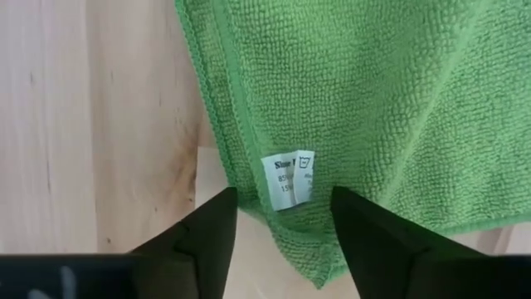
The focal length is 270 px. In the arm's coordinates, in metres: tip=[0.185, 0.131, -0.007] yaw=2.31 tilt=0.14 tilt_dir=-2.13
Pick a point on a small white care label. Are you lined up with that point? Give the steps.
Small white care label: pixel (289, 180)
Where the gripper would land: (288, 189)
Error right in the image ≈ 0.000 m
Error up in the image ≈ 0.004 m
Image right, in the arm's axes = (cos(yaw), sin(yaw)) = (cos(2.31), sin(2.31)) = (-0.674, 0.739)
Image up, in the arm's axes = (-sin(yaw), cos(yaw)) = (-0.739, -0.674)
Move = error right · image right + error up · image up = 0.000 · (-0.674, 0.739) + 0.004 · (-0.739, -0.674) = (-0.003, -0.003) m
Target = tip + move = (0.185, 0.131) + (-0.003, -0.003) = (0.182, 0.128) m
Distance to move = √((-0.003)² + (-0.003)²) = 0.004 m
Lined up (within 0.02 m)? 0.004 < 0.02, so yes
